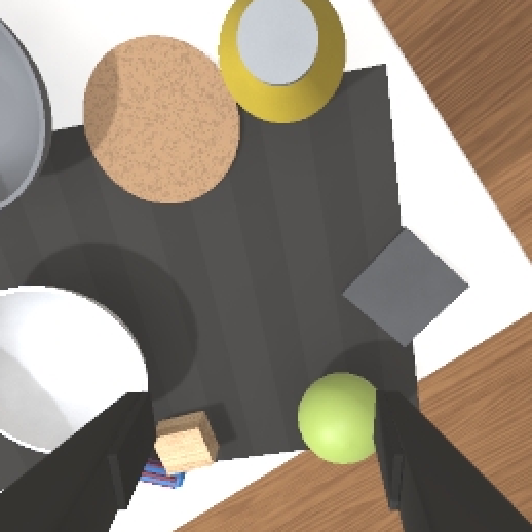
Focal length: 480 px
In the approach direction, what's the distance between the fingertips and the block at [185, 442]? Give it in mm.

approximately 199 mm

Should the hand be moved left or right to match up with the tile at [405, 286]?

right

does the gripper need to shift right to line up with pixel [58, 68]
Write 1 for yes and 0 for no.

0

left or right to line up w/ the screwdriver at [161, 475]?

left

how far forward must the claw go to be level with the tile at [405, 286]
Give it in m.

approximately 0.22 m

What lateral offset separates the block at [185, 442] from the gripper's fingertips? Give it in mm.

79 mm left

